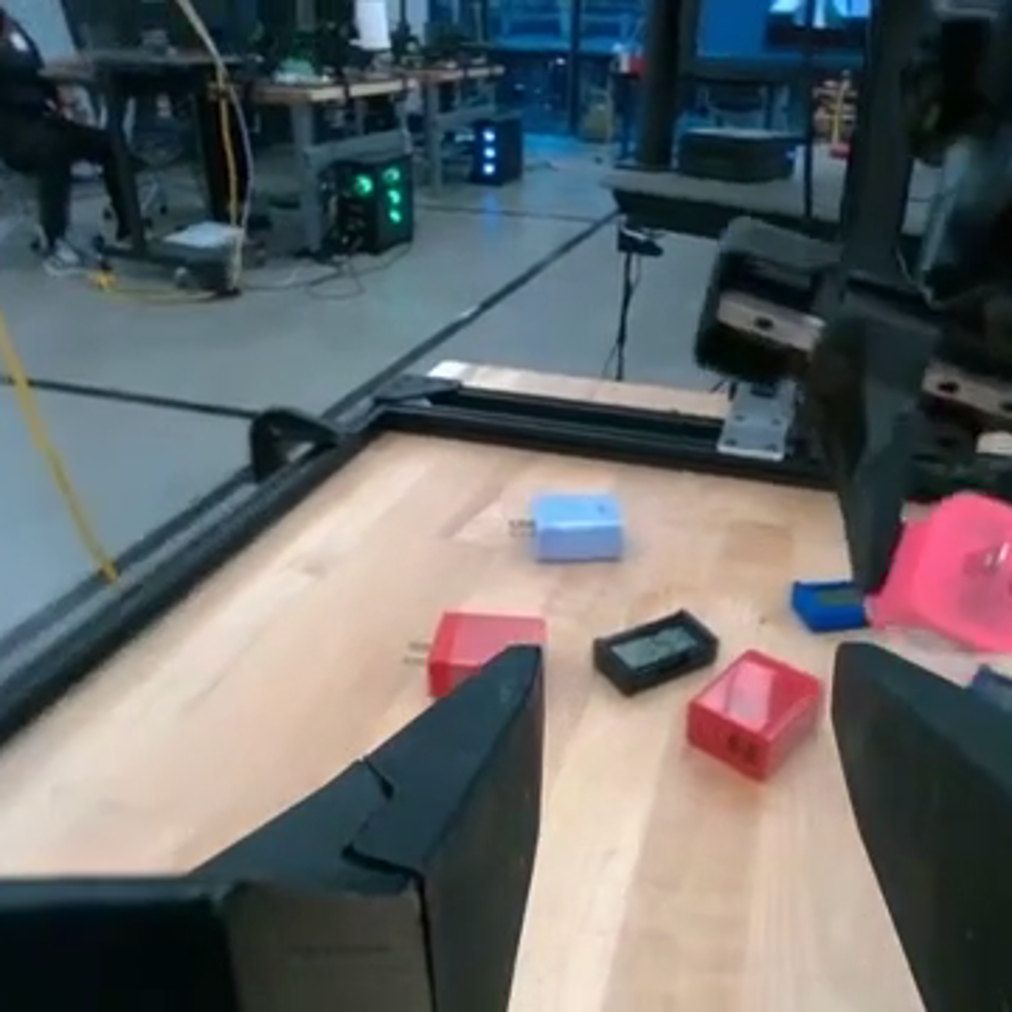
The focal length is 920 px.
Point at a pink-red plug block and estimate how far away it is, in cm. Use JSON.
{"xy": [971, 588], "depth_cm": 22.0}
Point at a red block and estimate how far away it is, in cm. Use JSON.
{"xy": [751, 712], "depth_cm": 43.0}
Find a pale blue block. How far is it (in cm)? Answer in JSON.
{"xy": [577, 521], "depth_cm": 59.6}
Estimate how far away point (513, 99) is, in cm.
565.6
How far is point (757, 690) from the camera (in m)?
0.444
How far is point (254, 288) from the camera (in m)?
4.199
